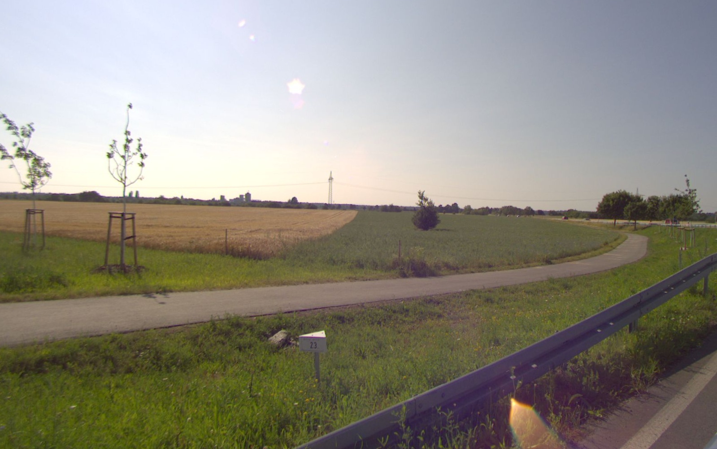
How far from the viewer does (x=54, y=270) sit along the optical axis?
41.1 feet

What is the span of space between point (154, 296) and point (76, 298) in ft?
4.70

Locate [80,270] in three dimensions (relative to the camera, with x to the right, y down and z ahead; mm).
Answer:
(-8128, 1278, 13424)

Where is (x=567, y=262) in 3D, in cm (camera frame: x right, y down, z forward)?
(1270, 221, 2666)

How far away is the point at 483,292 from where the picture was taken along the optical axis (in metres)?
11.9

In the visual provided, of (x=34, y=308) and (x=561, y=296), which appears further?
(x=561, y=296)

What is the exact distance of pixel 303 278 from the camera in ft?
43.9

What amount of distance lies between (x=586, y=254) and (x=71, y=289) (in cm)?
3304

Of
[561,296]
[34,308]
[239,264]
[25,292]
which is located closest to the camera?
[34,308]

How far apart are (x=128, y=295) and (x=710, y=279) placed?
1165cm

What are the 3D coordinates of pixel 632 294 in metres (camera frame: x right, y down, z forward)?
(4.95, 1.21, 7.87)

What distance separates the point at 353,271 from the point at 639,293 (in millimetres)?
9688

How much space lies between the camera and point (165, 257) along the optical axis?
58.3 feet

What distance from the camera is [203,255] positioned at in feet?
61.9

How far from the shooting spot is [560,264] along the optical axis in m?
24.4

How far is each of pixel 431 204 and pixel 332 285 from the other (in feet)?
215

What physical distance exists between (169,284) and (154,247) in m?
11.8

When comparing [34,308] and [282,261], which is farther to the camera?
[282,261]

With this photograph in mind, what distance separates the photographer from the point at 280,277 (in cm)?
1344

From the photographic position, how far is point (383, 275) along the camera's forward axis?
1529cm

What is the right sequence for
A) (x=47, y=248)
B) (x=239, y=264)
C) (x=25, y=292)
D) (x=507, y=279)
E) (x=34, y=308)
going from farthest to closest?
(x=47, y=248) > (x=239, y=264) > (x=507, y=279) > (x=25, y=292) > (x=34, y=308)

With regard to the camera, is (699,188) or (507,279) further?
(699,188)

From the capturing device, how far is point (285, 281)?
12733 millimetres
